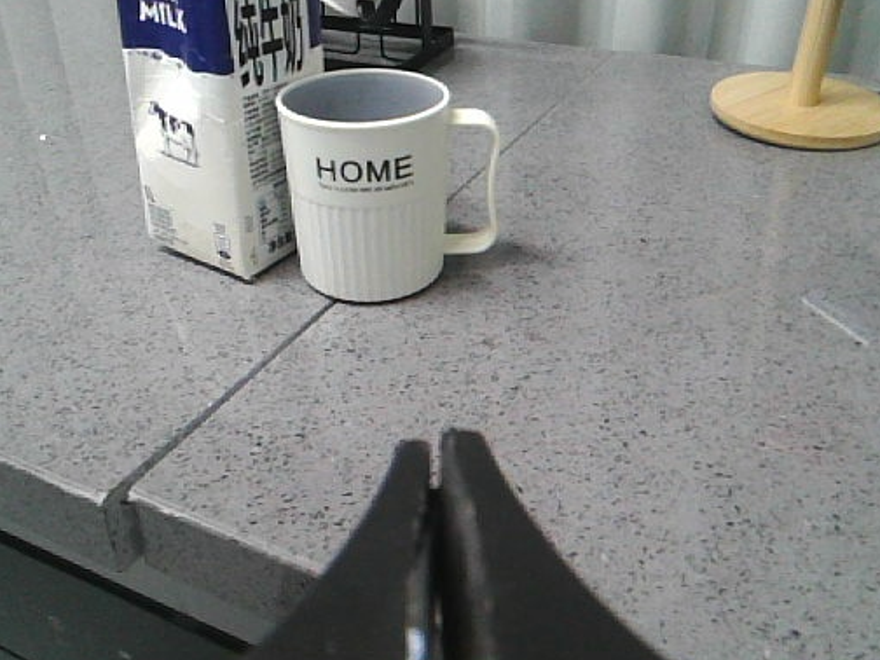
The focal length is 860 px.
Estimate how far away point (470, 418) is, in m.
0.352
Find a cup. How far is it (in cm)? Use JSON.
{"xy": [364, 131], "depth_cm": 37.6}
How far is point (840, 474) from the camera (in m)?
0.321
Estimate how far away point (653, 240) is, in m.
0.480
